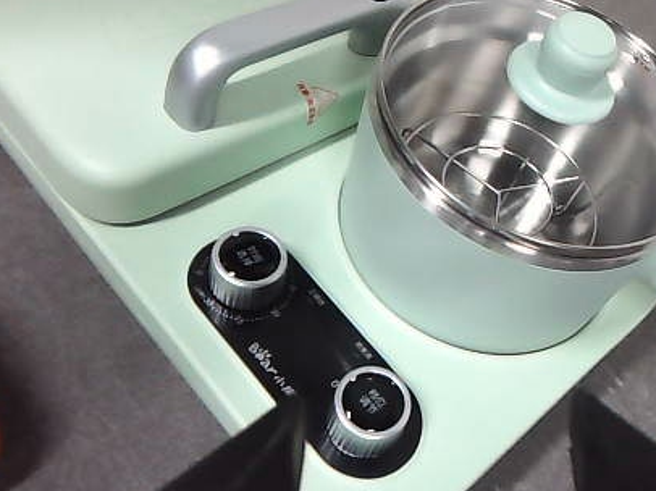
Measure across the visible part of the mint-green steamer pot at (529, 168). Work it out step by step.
True size ≈ 14.6 cm
Edge pixels: (573, 333), (603, 16)
Apparent size = √((603 − 573)² + (333 − 16)²) = 318 px
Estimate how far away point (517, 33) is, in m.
0.364
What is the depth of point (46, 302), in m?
0.361
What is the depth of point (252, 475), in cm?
9.4
